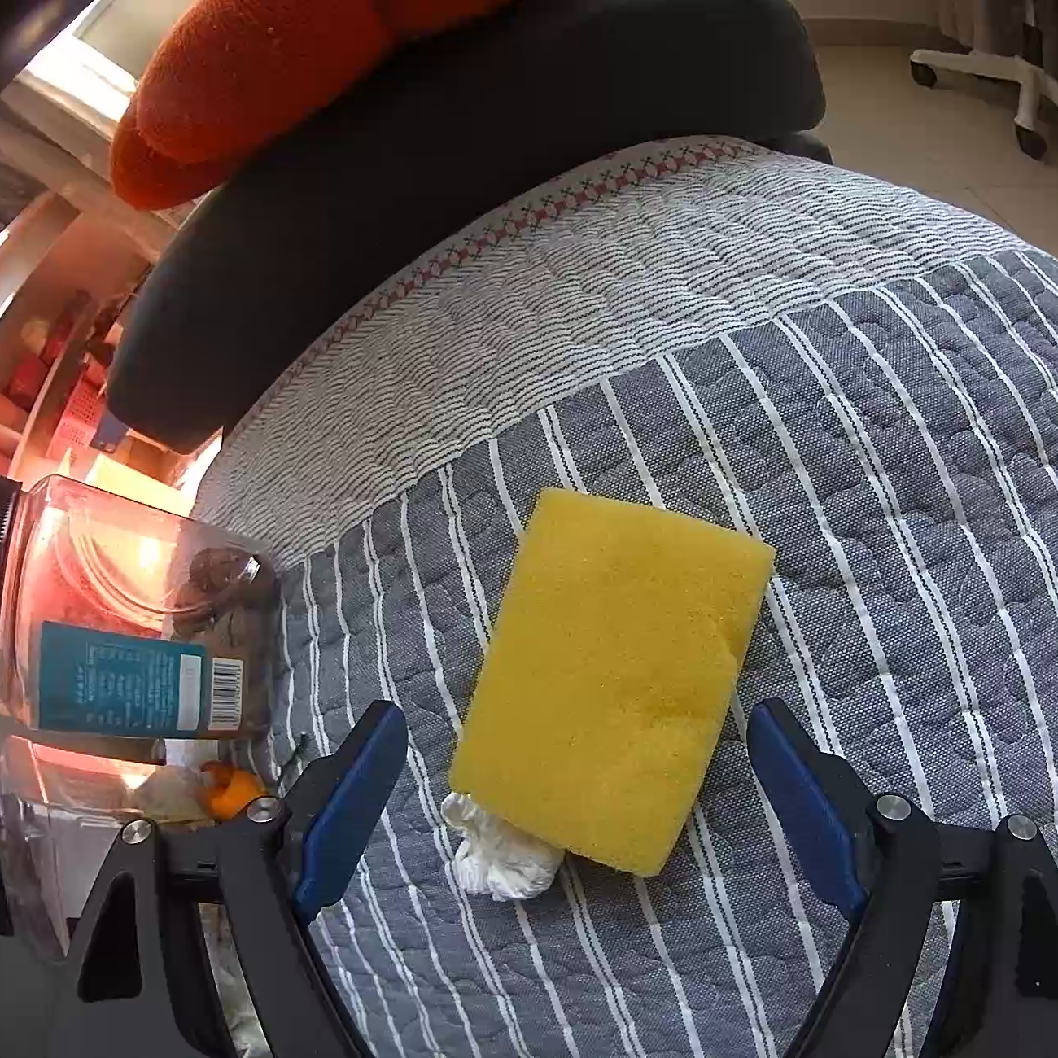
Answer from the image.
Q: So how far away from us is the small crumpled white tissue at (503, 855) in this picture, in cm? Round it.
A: About 11 cm.
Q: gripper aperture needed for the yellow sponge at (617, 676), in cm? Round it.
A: Something like 6 cm.
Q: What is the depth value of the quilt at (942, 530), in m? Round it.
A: That's 0.10 m.
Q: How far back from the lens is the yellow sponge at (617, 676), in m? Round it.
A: Looks like 0.11 m.
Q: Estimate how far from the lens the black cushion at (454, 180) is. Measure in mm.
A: Somewhere near 192 mm.
